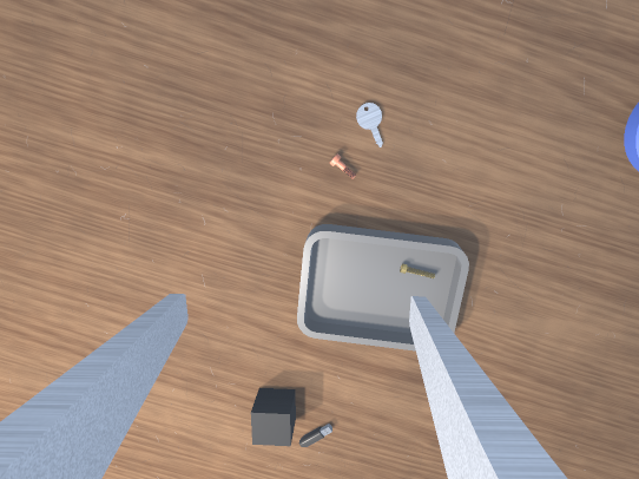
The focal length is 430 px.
Q1. At what distance from the camera does the plug at column 315, row 435 appear, in cm? Just the number.
A1. 48.7

Q2. Depth to the block at column 274, row 417, please. (Unit: cm) Just the number.
A2. 44.7

Q3. What's the camera's distance to the bolt at column 342, row 165, in cm? Just the number.
A3. 39.7

